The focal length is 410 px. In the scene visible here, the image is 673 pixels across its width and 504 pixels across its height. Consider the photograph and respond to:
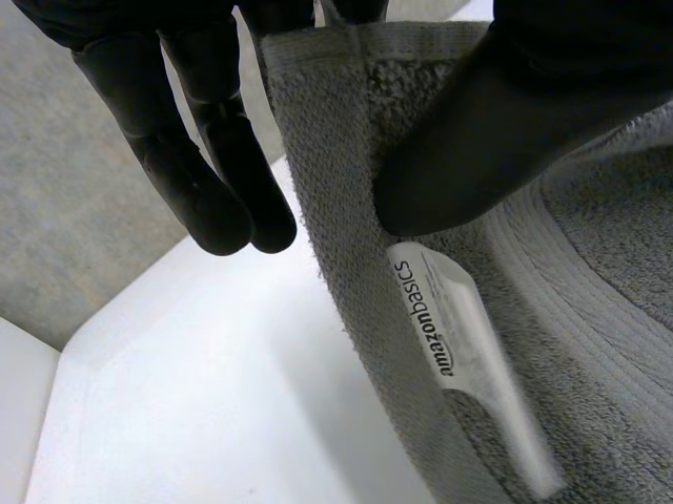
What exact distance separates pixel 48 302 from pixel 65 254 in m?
0.076

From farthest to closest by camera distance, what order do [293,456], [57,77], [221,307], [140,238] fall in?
[140,238] → [57,77] → [221,307] → [293,456]

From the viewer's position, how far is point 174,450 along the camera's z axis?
300 millimetres

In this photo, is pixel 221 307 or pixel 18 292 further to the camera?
pixel 18 292

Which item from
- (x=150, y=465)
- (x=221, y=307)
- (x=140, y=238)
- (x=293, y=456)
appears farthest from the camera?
(x=140, y=238)

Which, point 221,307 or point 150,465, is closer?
point 150,465

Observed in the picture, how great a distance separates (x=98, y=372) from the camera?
459 mm

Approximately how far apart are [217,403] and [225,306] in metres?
0.114

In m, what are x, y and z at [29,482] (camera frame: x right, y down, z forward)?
(-0.292, 0.216, 0.389)

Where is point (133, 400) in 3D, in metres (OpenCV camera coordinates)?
(-0.188, 0.134, 0.377)

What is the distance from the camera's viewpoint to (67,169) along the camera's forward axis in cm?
52.2

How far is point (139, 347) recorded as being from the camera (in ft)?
1.463

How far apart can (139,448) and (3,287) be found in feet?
1.221

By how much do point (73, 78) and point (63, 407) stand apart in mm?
384

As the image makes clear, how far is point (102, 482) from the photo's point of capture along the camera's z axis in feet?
1.055

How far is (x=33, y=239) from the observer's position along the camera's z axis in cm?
53.3

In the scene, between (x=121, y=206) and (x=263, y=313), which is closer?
(x=263, y=313)

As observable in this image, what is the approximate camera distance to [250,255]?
0.449 meters

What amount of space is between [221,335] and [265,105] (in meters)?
0.368

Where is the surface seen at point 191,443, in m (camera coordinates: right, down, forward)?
(-0.105, 0.135, 0.294)

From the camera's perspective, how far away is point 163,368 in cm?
38.5

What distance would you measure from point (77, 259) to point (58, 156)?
140 mm

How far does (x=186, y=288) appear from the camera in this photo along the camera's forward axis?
481 millimetres
